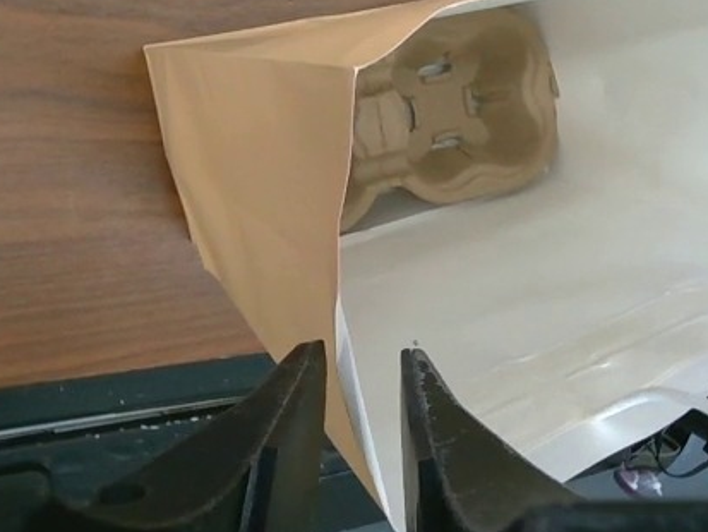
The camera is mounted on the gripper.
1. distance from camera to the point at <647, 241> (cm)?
That's 29.8 cm.
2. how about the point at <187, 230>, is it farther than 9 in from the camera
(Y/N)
Y.
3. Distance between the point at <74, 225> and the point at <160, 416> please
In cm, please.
Best guess: 12.8 cm.
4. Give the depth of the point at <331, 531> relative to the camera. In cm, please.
Somewhere near 48.4 cm.
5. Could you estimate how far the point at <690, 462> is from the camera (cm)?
It's roughly 64.0 cm from the lens.
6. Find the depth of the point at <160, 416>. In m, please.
I'd say 0.414 m.
